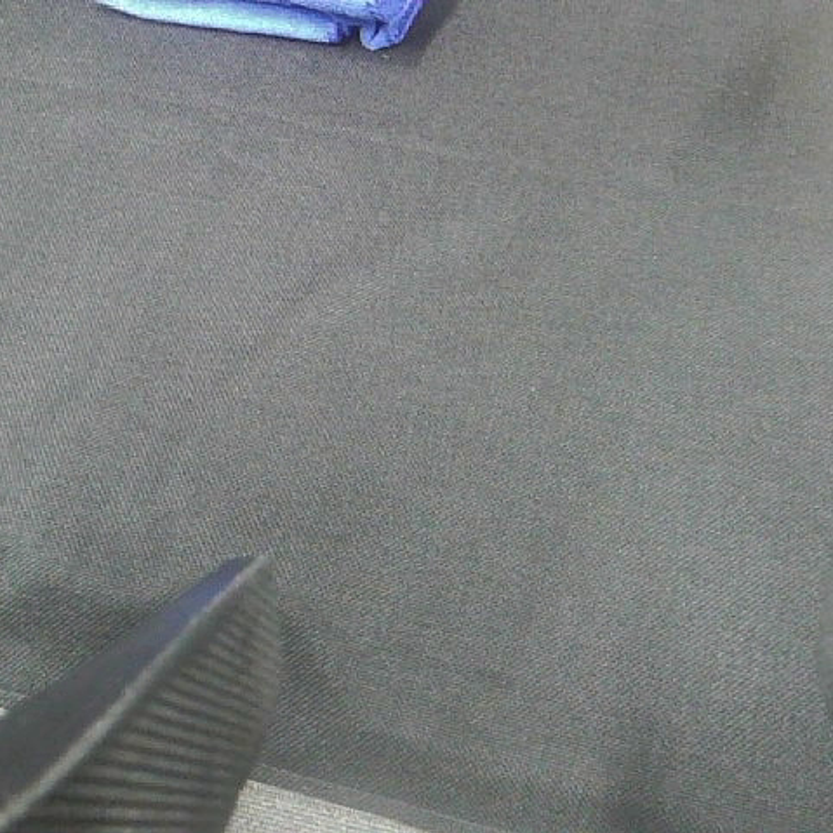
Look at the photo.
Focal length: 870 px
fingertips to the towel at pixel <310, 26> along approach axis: 385 mm
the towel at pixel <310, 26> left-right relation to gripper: left
